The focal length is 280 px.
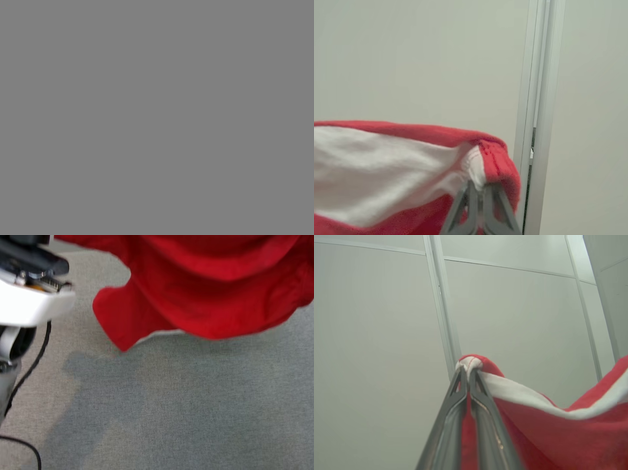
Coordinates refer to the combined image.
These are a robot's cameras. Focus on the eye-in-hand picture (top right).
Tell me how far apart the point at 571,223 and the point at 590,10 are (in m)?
0.433

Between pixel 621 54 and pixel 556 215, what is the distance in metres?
0.344

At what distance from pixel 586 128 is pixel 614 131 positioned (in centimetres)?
5.3

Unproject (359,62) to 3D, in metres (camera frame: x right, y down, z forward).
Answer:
(-0.277, -0.135, 0.731)

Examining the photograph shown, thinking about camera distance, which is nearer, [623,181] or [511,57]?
[623,181]

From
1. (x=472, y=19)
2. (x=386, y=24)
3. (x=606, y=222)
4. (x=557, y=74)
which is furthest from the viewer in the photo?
(x=386, y=24)

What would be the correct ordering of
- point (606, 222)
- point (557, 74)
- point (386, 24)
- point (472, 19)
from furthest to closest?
point (386, 24) > point (472, 19) > point (557, 74) > point (606, 222)

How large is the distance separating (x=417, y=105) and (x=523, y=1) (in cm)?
32.0

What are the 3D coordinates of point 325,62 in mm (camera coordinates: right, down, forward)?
(-378, -140, 763)

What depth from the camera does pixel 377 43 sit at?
28.42 inches

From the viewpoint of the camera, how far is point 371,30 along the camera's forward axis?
0.733 meters

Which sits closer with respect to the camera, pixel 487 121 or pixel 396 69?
pixel 487 121

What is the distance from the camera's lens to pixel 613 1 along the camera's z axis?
58.7 centimetres

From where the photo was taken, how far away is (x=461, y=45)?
65.5 centimetres

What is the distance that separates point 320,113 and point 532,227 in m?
0.603

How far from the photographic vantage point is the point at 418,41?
2.256 feet

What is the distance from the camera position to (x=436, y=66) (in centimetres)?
66.6

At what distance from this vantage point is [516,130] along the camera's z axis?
1.948 feet

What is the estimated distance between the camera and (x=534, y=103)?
592 mm

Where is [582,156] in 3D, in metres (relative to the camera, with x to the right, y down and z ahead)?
(0.224, 0.078, 0.555)

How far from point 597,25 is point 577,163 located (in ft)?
0.920

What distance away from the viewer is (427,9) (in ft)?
2.271
